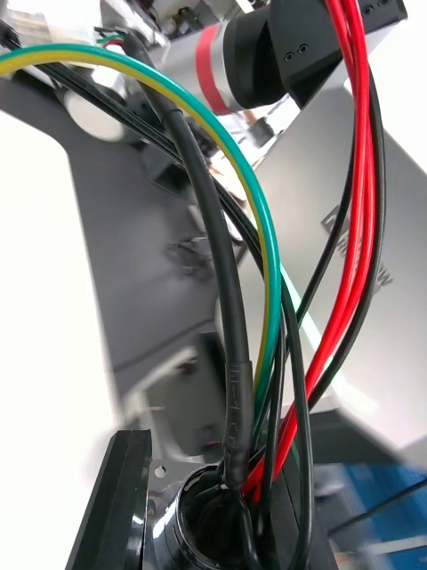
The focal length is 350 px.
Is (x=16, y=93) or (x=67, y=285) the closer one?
(x=67, y=285)

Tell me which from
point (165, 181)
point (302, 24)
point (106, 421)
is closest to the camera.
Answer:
point (302, 24)

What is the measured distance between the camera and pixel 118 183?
246.4 centimetres

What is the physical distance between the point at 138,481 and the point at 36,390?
1.732 feet

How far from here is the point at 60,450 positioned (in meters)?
0.51

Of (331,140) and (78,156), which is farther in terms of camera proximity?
(78,156)

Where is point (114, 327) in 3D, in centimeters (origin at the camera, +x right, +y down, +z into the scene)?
(-45.4, 20.6, 165.0)

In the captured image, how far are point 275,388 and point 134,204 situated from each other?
8.316 ft

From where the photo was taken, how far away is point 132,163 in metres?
2.83

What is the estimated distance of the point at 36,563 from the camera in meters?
0.42

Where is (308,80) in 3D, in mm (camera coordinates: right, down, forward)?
(80, -166, 283)

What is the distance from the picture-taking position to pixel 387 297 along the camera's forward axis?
18.9 centimetres

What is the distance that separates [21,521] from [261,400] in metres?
0.50

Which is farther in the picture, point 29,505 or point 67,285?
point 67,285

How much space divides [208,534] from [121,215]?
2.31 meters

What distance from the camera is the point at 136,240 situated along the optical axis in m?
2.24

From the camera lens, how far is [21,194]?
73.6 cm

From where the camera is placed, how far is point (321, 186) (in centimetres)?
22.1

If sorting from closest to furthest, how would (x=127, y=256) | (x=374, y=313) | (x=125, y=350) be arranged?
1. (x=374, y=313)
2. (x=125, y=350)
3. (x=127, y=256)

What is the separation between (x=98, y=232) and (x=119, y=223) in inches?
9.61

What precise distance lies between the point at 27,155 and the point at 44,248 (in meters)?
0.28

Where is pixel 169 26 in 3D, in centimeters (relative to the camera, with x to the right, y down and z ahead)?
(-30.7, -192.6, 258.0)

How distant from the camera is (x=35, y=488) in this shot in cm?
46.0
